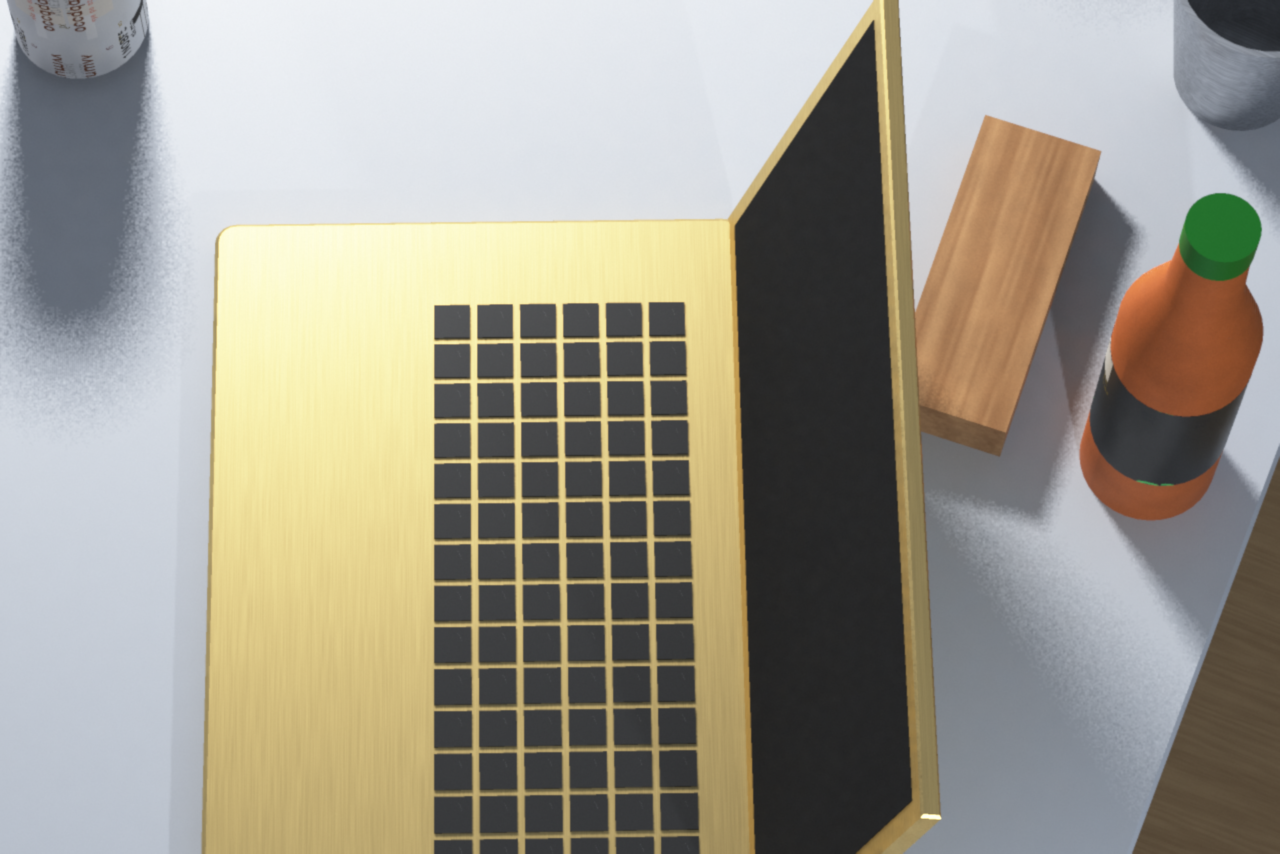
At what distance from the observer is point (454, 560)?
5.794 feet

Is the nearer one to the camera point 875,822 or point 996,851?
point 875,822

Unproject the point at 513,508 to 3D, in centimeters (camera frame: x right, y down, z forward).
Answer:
(-5.5, 3.5, 177.6)

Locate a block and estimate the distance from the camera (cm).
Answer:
[997,279], 180.6 cm

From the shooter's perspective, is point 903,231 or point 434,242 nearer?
point 903,231

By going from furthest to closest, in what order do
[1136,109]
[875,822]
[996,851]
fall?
[1136,109]
[996,851]
[875,822]

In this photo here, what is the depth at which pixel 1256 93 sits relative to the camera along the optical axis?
1821 millimetres

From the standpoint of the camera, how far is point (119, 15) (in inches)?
72.03

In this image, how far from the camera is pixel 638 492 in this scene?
178.0cm

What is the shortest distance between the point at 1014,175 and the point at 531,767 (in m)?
0.35

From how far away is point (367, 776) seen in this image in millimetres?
1728

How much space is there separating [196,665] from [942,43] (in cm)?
44.9

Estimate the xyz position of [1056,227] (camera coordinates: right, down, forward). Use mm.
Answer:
(185, -88, 1817)

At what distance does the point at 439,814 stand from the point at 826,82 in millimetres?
347

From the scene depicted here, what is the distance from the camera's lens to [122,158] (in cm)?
185.4

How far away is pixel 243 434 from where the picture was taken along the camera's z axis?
5.869 ft

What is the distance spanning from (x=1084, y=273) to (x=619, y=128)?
0.724ft

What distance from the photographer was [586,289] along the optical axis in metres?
1.82
